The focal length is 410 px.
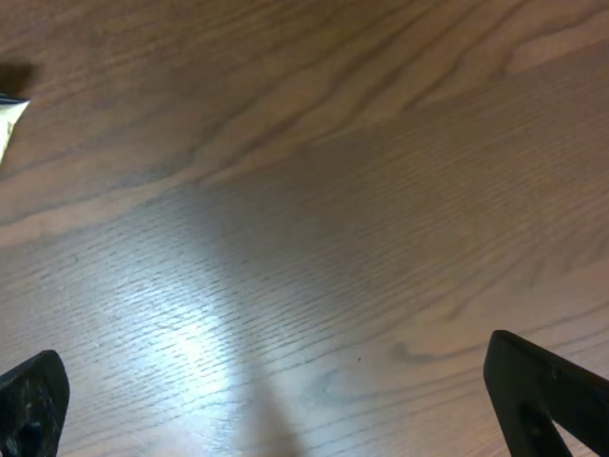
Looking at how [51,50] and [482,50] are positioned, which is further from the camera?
[482,50]

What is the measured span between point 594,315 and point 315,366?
263mm

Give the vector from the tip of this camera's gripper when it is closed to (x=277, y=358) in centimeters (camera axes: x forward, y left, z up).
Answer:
(22.6, 1.2, -6.7)

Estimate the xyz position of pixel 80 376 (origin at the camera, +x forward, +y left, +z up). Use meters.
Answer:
(0.280, 0.161, -0.106)

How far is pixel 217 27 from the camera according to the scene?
235 millimetres

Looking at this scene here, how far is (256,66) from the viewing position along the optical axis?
0.248 m

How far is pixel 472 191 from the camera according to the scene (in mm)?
319

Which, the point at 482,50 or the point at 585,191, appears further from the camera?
the point at 585,191

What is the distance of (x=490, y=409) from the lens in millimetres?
403

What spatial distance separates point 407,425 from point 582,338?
0.181m

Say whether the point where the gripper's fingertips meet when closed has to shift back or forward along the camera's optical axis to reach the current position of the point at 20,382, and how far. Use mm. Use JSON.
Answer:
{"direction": "back", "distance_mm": 21}

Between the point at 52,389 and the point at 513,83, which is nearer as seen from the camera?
the point at 52,389

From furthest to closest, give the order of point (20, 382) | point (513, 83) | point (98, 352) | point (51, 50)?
point (513, 83), point (98, 352), point (51, 50), point (20, 382)

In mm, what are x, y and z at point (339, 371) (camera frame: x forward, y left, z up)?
(341, -28, -117)

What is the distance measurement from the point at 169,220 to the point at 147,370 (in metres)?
0.117

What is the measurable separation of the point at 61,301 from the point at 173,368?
9.3cm

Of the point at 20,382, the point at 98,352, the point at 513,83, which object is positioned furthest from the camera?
the point at 513,83

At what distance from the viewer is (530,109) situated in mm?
310

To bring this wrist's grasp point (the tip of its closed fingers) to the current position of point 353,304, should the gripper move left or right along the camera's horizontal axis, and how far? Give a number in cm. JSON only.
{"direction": "right", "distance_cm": 4.6}

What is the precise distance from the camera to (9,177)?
0.228 metres

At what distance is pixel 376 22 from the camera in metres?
0.259

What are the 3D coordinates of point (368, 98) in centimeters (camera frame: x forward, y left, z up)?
(27.4, -4.1, 8.5)

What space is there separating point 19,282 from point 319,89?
22.9cm

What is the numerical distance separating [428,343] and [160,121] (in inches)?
10.78

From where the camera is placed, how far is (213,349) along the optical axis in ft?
0.992

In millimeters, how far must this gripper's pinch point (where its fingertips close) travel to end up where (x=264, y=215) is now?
191

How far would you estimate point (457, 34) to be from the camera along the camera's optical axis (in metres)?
0.276
